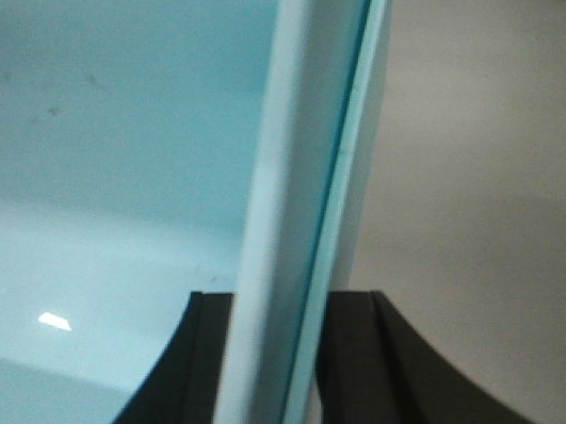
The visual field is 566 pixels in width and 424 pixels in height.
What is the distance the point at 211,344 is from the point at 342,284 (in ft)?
1.903

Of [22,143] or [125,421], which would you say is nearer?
[125,421]

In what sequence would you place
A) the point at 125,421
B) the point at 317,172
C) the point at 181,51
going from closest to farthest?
the point at 125,421 → the point at 317,172 → the point at 181,51

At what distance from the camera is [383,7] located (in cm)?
12.0

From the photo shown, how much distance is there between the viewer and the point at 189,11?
8.16 inches

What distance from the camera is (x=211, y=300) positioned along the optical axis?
0.338 ft

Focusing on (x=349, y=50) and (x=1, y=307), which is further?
(x=1, y=307)

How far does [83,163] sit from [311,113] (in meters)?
0.155

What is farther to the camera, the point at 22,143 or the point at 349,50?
the point at 22,143

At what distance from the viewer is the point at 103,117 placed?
211 mm

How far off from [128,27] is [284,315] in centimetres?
16.2

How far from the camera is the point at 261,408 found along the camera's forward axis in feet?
0.271

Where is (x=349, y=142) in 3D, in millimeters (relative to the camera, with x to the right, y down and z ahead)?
(14, -15, 113)

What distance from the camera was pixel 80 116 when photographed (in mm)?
211

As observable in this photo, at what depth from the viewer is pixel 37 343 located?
21.8cm

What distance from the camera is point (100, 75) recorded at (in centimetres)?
20.7

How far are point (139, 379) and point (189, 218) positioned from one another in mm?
68

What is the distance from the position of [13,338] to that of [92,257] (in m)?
0.046

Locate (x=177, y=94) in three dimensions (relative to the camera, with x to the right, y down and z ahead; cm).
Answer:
(-4.3, -4.8, 21.1)

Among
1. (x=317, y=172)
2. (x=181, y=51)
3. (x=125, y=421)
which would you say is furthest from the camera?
(x=181, y=51)

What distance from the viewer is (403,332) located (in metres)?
0.094

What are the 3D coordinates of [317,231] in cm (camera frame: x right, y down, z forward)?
(0.7, 0.4, 10.5)

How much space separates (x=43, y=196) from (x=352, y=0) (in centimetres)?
16.7
